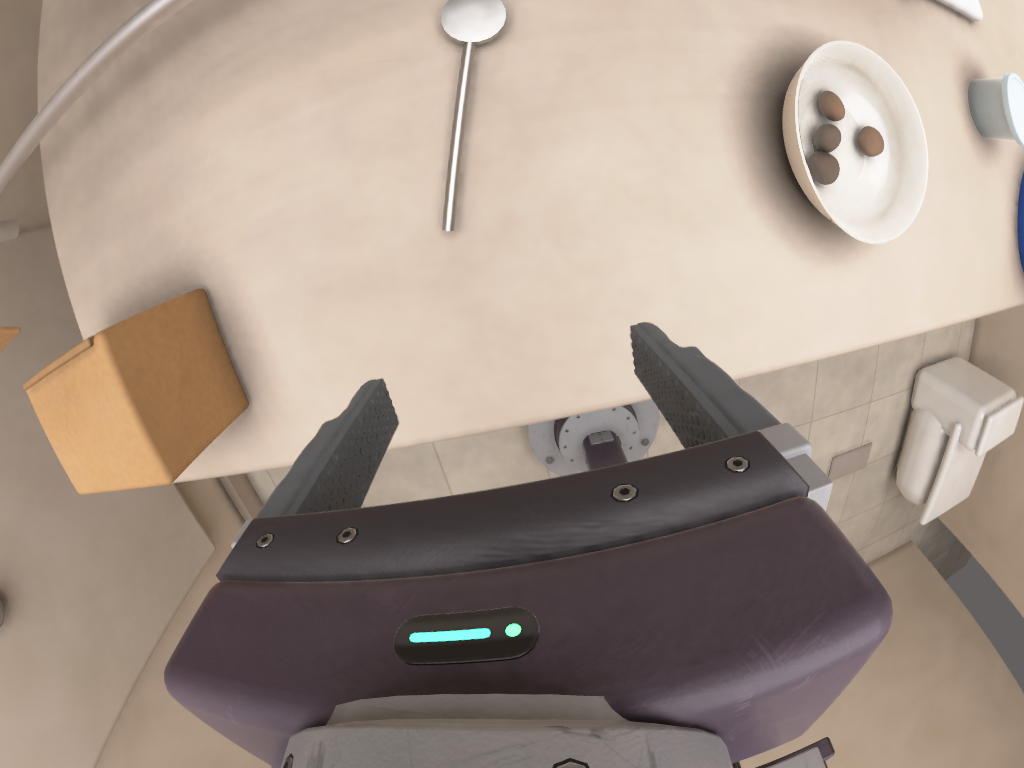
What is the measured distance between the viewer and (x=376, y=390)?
17.5 cm

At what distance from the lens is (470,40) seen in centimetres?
20.5

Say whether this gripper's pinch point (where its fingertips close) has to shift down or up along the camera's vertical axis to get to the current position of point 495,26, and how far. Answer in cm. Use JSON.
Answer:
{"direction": "up", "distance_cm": 22.2}

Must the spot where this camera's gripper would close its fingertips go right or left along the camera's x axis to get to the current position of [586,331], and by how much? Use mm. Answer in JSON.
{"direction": "right", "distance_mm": 54}

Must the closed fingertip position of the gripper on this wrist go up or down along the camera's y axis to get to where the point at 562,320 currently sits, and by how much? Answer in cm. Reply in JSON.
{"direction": "up", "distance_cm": 4.1}

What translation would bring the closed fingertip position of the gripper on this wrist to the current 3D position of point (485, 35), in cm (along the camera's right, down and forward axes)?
(-1.5, -21.6, 1.7)

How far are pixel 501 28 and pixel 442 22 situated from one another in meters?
0.04

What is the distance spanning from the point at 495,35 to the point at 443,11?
0.04 metres

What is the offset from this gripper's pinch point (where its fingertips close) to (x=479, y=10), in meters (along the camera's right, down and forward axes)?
(-0.019, -0.233, 0.008)

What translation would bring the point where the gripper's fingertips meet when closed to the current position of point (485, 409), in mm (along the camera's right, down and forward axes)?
(-19, 23, 133)

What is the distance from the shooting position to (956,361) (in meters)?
1.01

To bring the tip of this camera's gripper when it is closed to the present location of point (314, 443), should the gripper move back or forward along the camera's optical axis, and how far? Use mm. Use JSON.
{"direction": "back", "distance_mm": 50}

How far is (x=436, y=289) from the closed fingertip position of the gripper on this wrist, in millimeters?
124

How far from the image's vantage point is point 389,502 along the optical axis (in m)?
1.26

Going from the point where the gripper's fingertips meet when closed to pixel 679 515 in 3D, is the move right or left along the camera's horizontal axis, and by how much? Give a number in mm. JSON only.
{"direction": "right", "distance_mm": 27}

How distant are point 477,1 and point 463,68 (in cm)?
5.1

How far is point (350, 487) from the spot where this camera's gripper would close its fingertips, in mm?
84

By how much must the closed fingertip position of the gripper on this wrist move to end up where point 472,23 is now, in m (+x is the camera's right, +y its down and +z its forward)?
(-0.024, -0.224, 0.013)

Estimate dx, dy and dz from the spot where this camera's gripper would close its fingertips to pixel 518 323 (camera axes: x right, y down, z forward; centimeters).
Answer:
(0.6, -3.8, 10.6)

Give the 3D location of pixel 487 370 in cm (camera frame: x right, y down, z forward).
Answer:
(-1.8, -1.0, 30.6)
